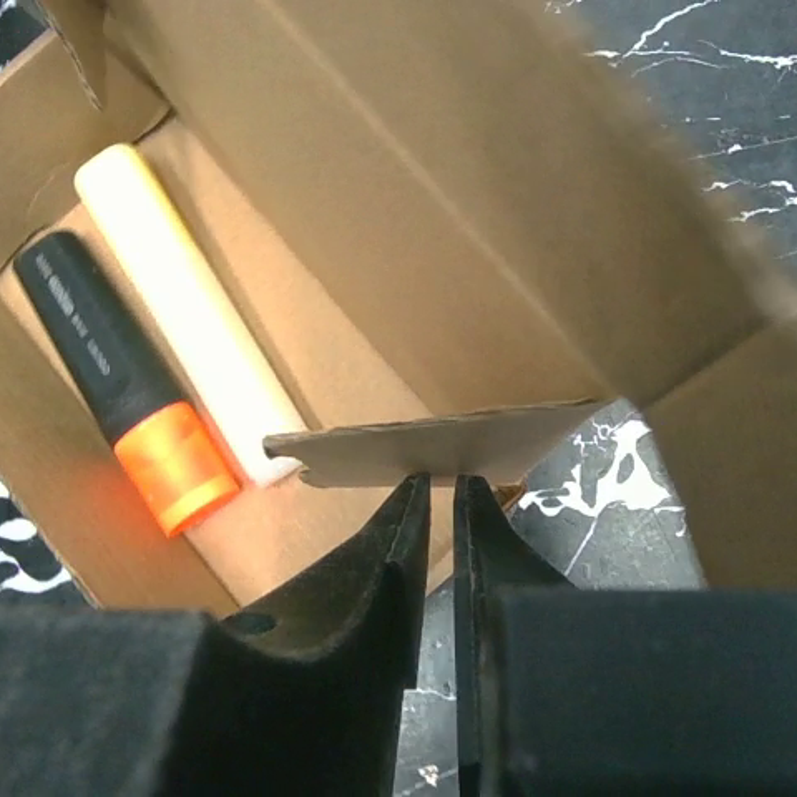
If the jaws kept going straight ahead, would they pass within 0.03 m of the yellow highlighter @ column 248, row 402?
No
State the distance between the gripper fingertips and the orange cap. [m]
0.112
Given the gripper's current pointing direction, how far ahead of the fingertips is the yellow highlighter? [m]
0.060
